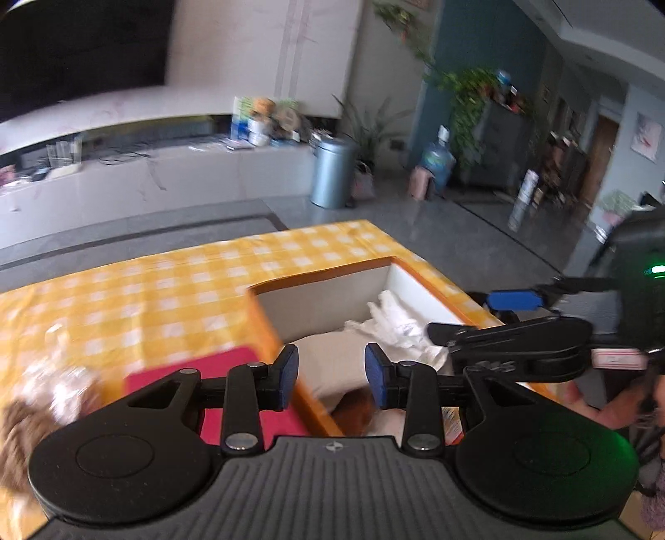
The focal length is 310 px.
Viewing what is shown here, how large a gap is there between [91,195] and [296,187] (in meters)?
1.233

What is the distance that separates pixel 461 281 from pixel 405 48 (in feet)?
6.019

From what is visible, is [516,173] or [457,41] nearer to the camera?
[457,41]

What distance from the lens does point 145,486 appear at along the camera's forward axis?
4.1 cm

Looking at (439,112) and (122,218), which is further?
(439,112)

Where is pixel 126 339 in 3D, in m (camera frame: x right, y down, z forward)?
(-0.280, 0.084, 0.344)

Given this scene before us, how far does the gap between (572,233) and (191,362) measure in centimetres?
372.5

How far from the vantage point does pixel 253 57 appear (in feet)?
4.745

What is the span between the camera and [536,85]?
2.685 m

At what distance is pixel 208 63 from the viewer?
1.335 meters

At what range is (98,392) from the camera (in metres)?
0.255

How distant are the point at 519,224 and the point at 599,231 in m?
1.903

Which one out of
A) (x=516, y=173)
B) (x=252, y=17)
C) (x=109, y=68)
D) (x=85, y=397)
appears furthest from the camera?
(x=516, y=173)

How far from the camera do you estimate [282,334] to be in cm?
37.7

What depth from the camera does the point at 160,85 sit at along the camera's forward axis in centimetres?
120.8

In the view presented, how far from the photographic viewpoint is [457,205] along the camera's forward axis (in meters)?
2.363

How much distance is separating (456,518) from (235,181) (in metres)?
1.800

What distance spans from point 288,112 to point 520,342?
1952mm

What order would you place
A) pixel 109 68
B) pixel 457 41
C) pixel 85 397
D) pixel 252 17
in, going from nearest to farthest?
pixel 85 397
pixel 109 68
pixel 252 17
pixel 457 41

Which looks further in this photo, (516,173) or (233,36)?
(516,173)

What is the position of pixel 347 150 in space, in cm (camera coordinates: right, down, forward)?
(7.2, -72.6, 166.2)

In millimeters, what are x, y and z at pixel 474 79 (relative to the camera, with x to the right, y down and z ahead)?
(1229, -1740, 2116)

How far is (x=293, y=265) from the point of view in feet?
1.816
